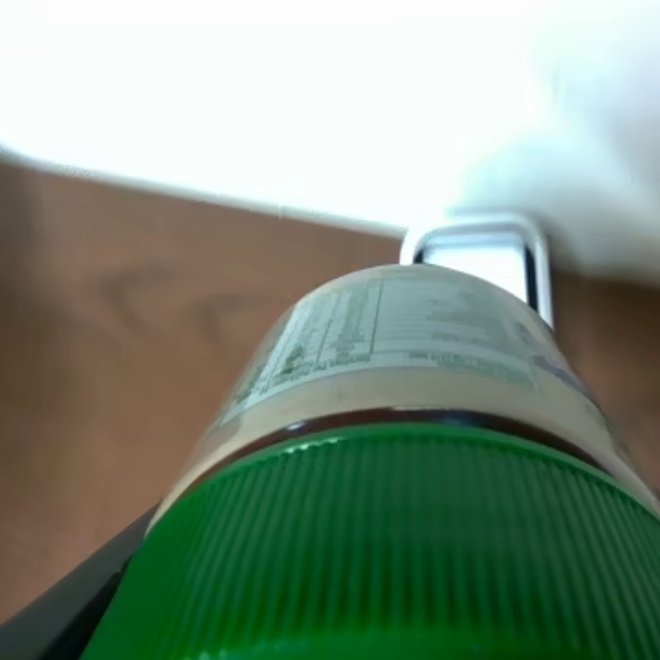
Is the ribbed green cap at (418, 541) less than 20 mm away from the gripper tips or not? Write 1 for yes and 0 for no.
0
